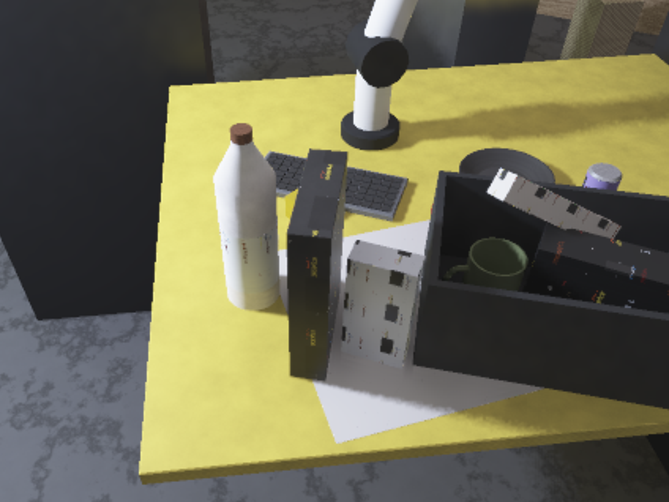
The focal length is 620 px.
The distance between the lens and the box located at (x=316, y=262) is 0.739 meters.
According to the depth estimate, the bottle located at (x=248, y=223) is 0.869 meters from the camera.
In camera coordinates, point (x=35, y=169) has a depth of 1.695 meters.
